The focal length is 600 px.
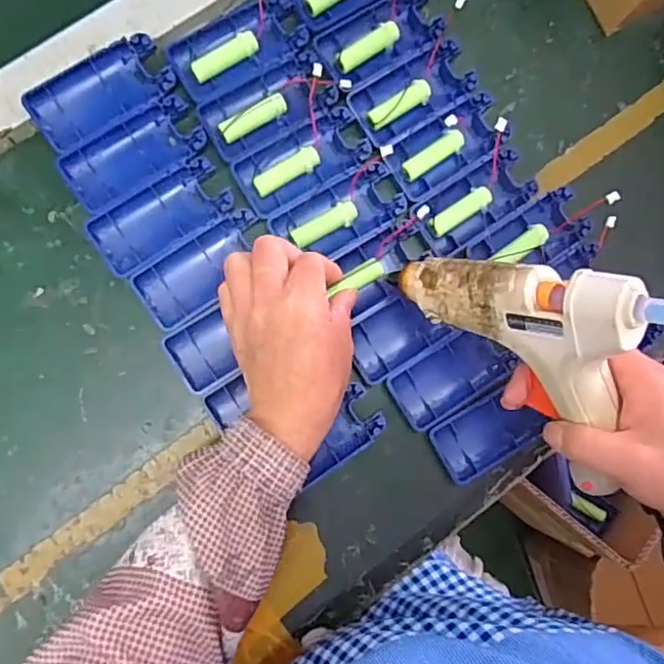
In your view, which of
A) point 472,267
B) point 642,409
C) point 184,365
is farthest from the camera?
point 184,365

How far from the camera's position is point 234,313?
373mm

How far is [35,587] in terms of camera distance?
1.295 ft

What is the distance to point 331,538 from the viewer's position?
41.4cm

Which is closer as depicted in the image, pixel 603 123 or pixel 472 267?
pixel 472 267

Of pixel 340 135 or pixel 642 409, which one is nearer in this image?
pixel 642 409

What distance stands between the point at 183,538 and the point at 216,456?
4.8 centimetres

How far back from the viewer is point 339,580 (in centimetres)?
41.3

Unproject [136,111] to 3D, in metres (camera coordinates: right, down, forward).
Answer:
(-0.130, -0.148, 0.408)

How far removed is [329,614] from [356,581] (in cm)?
2.9

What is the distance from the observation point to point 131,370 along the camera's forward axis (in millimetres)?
411

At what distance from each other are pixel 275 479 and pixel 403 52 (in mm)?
310

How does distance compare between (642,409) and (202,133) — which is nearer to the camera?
(642,409)

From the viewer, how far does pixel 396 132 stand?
0.427m

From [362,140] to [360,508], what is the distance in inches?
10.25

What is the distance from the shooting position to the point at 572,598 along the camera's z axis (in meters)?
0.919

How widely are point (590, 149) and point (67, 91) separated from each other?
37.7 cm

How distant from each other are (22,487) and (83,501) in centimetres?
4.0

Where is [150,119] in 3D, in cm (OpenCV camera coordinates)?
(-12.3, -14.5, 41.4)

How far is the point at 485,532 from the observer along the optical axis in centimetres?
111.2

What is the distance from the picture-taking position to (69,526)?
0.398 meters

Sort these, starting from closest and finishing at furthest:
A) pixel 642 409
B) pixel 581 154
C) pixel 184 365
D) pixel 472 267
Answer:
pixel 642 409
pixel 472 267
pixel 184 365
pixel 581 154

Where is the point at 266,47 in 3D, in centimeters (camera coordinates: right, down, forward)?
(-4.5, -19.8, 42.1)
